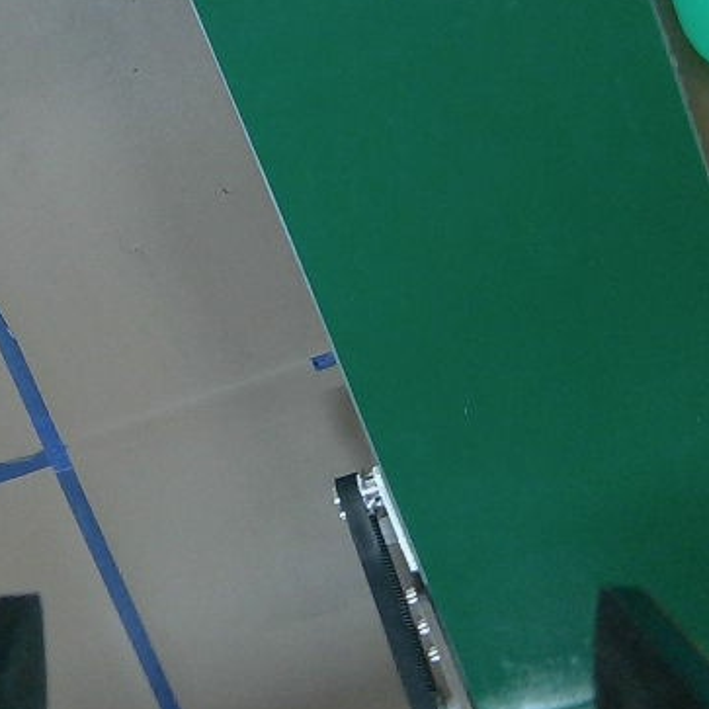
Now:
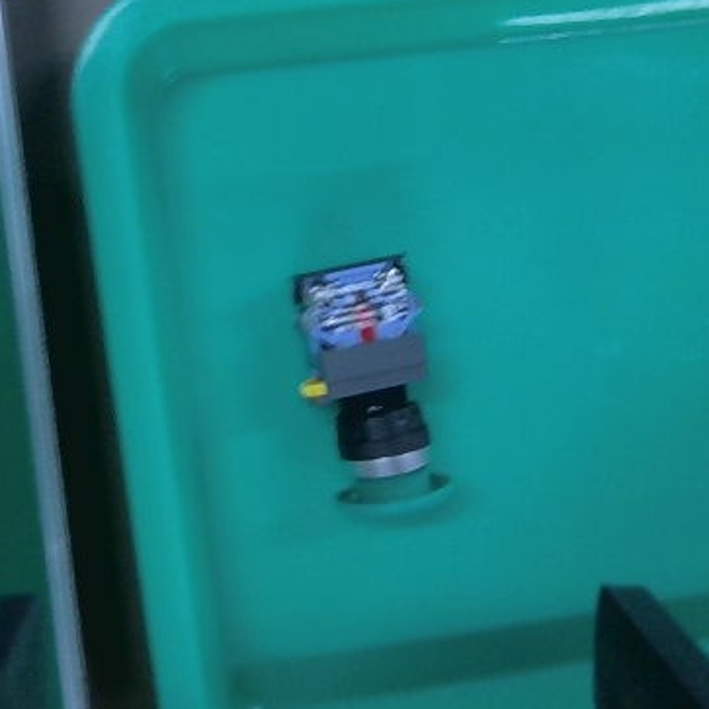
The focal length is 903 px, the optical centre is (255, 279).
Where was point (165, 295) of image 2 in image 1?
out of view
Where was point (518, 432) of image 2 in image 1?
out of view
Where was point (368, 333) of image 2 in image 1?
out of view
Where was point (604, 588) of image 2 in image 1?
on the gripper
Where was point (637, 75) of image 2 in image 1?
out of view
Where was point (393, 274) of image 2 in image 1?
out of view
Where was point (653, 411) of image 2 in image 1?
out of view
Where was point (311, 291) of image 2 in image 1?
out of view
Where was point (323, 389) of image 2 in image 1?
out of view
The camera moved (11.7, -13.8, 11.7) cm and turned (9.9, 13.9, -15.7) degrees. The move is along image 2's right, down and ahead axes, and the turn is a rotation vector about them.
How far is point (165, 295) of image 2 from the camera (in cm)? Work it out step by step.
In image 1: out of view, so can't triangulate
Depth ≈ 28.2 cm
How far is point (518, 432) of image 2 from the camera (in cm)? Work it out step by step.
In image 1: out of view, so can't triangulate
Depth ≈ 30.4 cm
